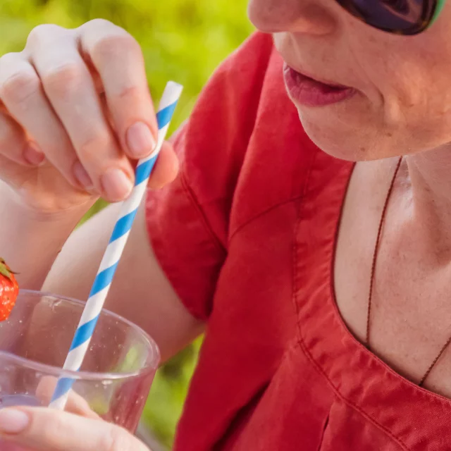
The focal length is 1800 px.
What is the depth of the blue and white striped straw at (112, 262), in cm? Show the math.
Endpoints: (176, 83), (56, 407)
Physical span ≈ 15.2 cm
Span in pixels = √((176 - 56)² + (407 - 83)²) = 346 px
Distance from the camera = focal length × physical span / span in pixels = 1800 × 15.2 / 346 = 79.1 cm
